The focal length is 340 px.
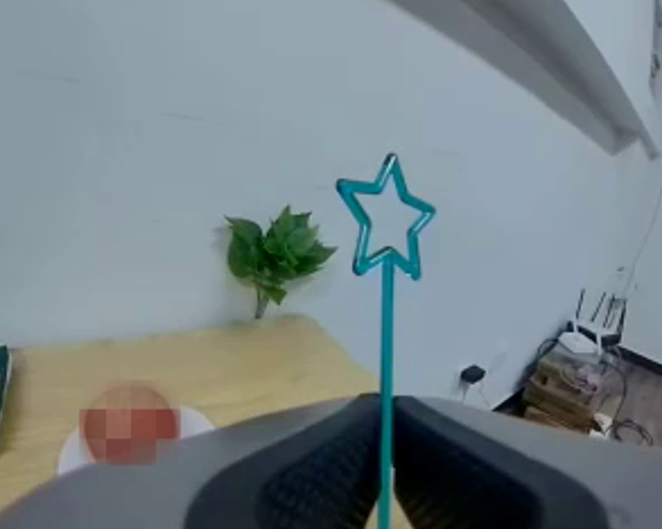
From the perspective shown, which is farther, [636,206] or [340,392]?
[636,206]

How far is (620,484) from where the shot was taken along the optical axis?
0.147ft

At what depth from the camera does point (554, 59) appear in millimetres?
826

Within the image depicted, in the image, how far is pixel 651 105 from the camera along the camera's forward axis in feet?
3.890

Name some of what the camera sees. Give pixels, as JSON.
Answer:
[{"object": "plate", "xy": [77, 455]}]

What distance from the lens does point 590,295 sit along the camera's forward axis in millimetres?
1718

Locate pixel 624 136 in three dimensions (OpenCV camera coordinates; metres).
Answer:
(1.660, -0.709, 1.422)

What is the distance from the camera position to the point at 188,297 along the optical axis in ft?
1.724

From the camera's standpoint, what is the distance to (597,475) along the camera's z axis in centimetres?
5.0

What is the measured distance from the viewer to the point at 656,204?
167.9 cm

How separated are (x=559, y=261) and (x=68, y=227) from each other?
1625 millimetres

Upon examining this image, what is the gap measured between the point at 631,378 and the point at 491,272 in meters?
1.837

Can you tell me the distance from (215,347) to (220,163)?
270 millimetres

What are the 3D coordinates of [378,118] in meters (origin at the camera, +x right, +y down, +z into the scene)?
(0.084, -0.272, 0.595)

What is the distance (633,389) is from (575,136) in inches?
68.19

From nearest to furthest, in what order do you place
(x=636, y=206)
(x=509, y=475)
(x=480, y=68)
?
(x=509, y=475), (x=480, y=68), (x=636, y=206)

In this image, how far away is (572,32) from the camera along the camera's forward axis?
0.647 metres

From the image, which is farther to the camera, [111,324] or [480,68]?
[480,68]
